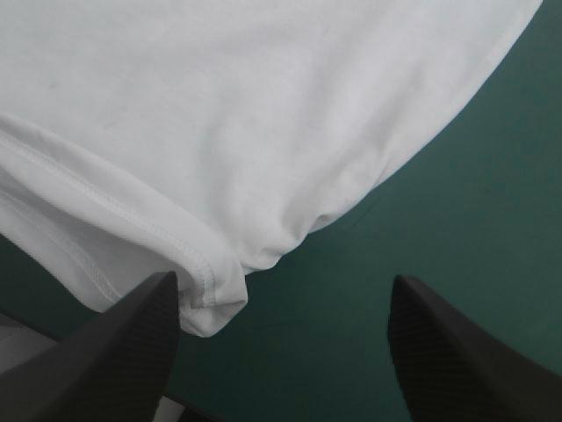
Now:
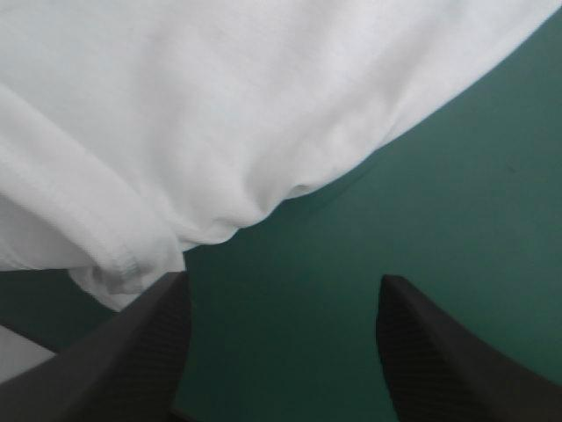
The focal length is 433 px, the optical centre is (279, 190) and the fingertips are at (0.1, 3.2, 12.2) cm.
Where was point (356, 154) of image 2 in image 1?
[361, 189]
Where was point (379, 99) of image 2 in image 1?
[372, 149]
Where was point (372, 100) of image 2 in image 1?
[367, 150]
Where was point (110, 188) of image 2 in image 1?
[192, 225]
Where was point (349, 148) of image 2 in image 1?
[355, 185]
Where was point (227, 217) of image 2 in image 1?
[272, 247]
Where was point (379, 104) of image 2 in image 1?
[373, 152]
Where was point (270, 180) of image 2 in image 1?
[299, 215]
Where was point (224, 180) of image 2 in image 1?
[266, 221]
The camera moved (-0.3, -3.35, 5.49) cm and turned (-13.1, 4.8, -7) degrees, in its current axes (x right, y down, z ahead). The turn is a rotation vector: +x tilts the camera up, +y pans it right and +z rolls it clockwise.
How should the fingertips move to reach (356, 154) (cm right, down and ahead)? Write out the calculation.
Same point in image 1: (361, 189)
Lens distortion: small
With the camera's turn undone = (361, 189) rotated by (13.1, -4.8, 7) degrees = (331, 97)
Shift in y = 97 - 154 = -57 px
Pixels from centre = 97 - 190 = -93 px
Depth = (focal length · move down - pixels from centre · move ahead) / shift = (433 · (-3.35) - (-93) · 5.49) / (-57) = (-1450.55 - (-510.57)) / (-57) = -939.98 / (-57) = 16.5 cm
Right of the camera = (x - centre x) · depth / focal length = (356 - 279) · 16.5 / 433 = 2.9 cm
Down from the camera = (y - centre y) · depth / focal length = (154 - 190) · 16.5 / 433 = -1.4 cm
From the fingertips = (right, down, depth) - fingertips = (2.9, -1.4, 16.5) - (0.1, 3.2, 12.2) = (2.8, -4.6, 4.3) cm
Is that point where the fingertips would close? no
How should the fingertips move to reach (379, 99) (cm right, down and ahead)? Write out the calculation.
Same point in image 1: (372, 149)
Lens distortion: small
With the camera's turn undone = (372, 149) rotated by (13.1, -4.8, 7) degrees = (349, 57)
Shift in y = 57 - 99 = -42 px
Pixels from centre = 57 - 190 = -133 px
Depth = (focal length · move down - pixels from centre · move ahead) / shift = (433 · (-3.35) - (-133) · 5.49) / (-42) = (-1450.55 - (-730.17)) / (-42) = -720.38 / (-42) = 17.2 cm
Right of the camera = (x - centre x) · depth / focal length = (379 - 279) · 17.2 / 433 = 4.0 cm
Down from the camera = (y - centre y) · depth / focal length = (99 - 190) · 17.2 / 433 = -3.6 cm
From the fingertips = (right, down, depth) - fingertips = (4.0, -3.6, 17.2) - (0.1, 3.2, 12.2) = (3.9, -6.8, 5.0) cm
Is that point where the fingertips would close? no
